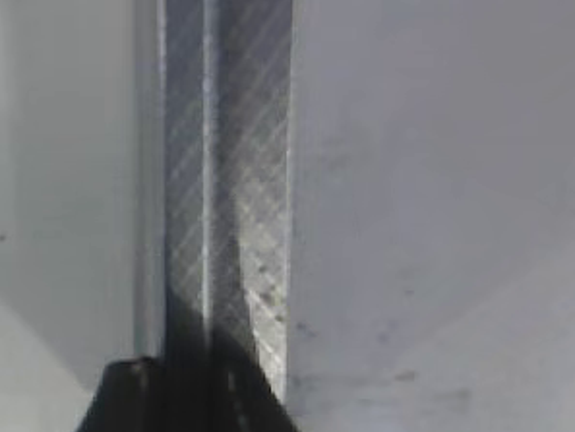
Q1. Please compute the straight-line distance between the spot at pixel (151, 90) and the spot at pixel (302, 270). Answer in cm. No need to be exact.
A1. They're about 3 cm apart.

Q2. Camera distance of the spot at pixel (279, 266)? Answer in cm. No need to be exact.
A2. 13 cm from the camera.

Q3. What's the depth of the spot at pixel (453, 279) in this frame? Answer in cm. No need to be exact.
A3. Maybe 13 cm.

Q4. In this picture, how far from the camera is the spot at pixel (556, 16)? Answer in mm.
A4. The camera is 126 mm from the spot at pixel (556, 16).

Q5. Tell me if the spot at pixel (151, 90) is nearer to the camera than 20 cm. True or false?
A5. True

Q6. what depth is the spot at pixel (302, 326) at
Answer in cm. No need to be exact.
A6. 13 cm.

